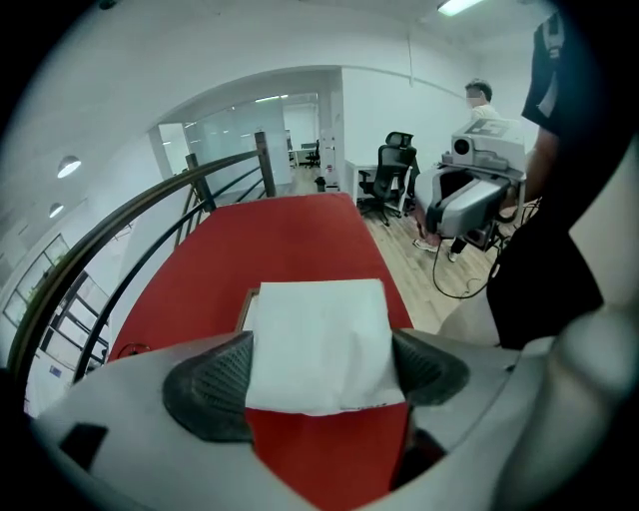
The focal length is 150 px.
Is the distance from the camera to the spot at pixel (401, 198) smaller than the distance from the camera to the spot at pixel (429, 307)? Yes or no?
no
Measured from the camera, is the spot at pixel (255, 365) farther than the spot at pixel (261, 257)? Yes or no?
no
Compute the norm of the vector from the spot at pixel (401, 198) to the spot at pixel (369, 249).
2033 millimeters
